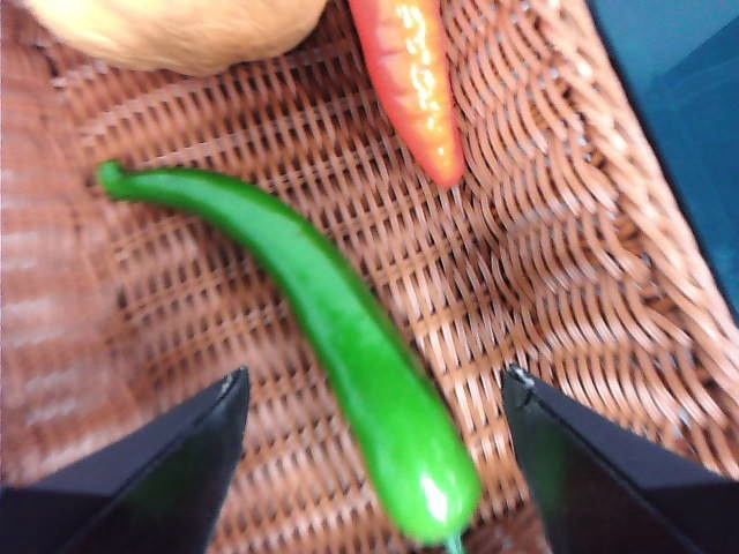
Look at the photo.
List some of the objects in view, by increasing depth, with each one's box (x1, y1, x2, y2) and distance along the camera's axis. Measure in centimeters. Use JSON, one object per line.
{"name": "green chili pepper", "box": [98, 162, 480, 544], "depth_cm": 15.1}
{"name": "light brown potato", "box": [28, 0, 326, 75], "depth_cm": 16.5}
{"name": "brown wicker basket", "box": [1, 0, 739, 553], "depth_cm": 16.8}
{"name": "red chili pepper", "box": [349, 0, 464, 186], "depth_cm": 17.3}

